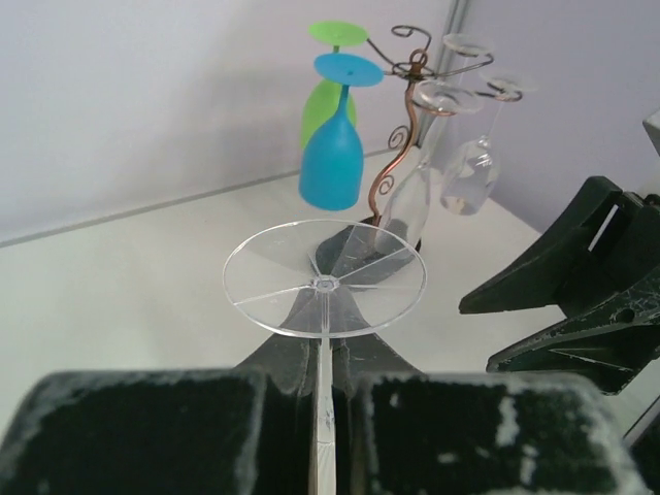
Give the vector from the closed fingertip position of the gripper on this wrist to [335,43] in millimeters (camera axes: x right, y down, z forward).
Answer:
(5, -263, 327)

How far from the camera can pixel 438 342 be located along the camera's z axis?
23.19 inches

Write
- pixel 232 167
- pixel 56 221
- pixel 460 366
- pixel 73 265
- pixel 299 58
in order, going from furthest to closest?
pixel 232 167, pixel 299 58, pixel 56 221, pixel 73 265, pixel 460 366

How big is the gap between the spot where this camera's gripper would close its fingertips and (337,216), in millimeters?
639

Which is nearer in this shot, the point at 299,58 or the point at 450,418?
the point at 450,418

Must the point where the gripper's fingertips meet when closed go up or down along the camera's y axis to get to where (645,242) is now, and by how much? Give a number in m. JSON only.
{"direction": "up", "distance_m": 0.022}

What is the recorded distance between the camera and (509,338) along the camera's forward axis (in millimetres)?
610

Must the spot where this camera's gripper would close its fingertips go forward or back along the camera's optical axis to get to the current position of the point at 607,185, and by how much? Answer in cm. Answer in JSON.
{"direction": "forward", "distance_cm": 9.4}

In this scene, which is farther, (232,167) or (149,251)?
(232,167)

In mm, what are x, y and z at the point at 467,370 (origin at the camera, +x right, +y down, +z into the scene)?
(188, 171, 559)

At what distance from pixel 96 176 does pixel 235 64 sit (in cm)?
30.1

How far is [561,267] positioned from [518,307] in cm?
4.2

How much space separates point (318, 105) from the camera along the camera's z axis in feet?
1.78

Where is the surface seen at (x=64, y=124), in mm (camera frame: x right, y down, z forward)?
(-399, -184, 589)

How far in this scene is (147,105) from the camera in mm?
641

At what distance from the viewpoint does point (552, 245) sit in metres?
0.26

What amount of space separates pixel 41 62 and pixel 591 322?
2.229 ft

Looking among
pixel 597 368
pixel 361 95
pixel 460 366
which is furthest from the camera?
pixel 361 95

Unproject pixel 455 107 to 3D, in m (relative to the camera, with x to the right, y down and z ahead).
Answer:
(0.121, -0.139, 0.396)

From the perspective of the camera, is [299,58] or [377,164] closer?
[299,58]

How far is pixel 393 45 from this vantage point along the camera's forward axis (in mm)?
850

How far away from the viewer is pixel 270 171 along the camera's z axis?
87.5 cm

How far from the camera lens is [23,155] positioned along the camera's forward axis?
0.58 m

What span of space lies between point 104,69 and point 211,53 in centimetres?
16.3

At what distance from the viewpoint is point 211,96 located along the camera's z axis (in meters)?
0.69

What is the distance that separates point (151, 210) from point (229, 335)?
32.3 centimetres

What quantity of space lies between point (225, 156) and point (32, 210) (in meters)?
0.33
